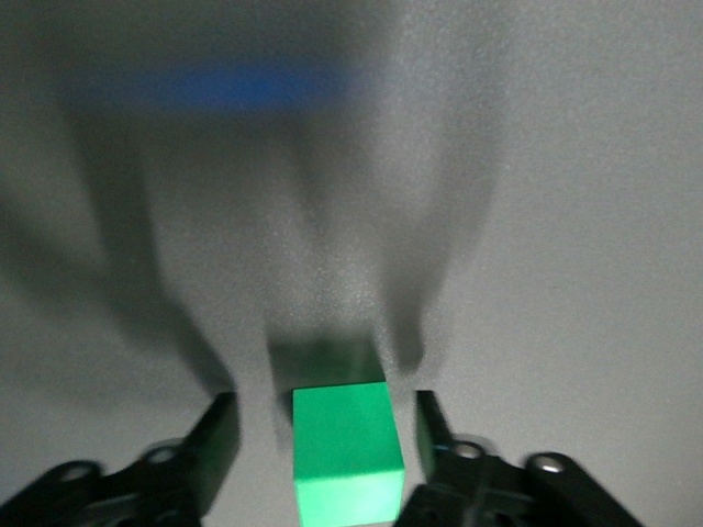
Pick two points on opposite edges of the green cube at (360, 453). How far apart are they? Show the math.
Real size ≈ 3.3 cm
Opposite edges: (295, 459), (400, 451)
Size in the image = sqrt((400 - 295)^2 + (459 - 451)^2) = 105 px
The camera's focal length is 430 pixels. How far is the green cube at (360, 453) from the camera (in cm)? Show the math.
Distance = focal length * real size / size in the image = 430 * 3.3 / 105 = 13.5 cm
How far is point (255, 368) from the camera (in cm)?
14.2
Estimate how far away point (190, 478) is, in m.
0.106
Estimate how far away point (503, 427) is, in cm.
18.2
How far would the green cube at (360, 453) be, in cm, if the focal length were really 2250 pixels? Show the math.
Distance = focal length * real size / size in the image = 2250 * 3.3 / 105 = 70.7 cm
